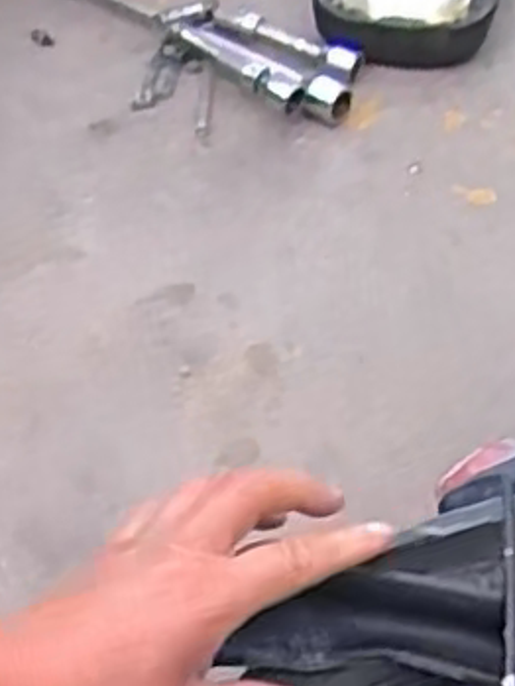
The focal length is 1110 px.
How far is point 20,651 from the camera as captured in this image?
0.356 meters

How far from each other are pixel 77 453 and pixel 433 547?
30.5 cm

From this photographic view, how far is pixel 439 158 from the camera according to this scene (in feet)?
2.976

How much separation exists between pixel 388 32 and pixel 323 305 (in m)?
0.288

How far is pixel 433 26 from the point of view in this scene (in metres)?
0.951

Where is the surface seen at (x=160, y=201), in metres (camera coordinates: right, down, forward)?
(-0.077, -0.107, 0.881)

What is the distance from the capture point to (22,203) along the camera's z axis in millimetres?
869

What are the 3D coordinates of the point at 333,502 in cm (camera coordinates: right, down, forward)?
(2.9, 6.3, 43.6)

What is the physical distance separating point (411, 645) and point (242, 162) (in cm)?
55.2

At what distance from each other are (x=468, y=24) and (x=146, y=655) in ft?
2.353

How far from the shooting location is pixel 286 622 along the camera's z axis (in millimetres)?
431

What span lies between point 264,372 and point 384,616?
345mm

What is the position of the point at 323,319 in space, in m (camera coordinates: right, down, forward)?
(0.044, -0.015, 0.789)

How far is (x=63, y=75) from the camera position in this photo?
39.20 inches

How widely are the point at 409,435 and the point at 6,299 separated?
302 mm

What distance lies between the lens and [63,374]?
2.474 feet

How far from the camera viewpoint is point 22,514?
672 millimetres

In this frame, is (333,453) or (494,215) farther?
(494,215)

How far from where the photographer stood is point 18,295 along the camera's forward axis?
0.801 m

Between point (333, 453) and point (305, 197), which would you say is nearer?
point (333, 453)
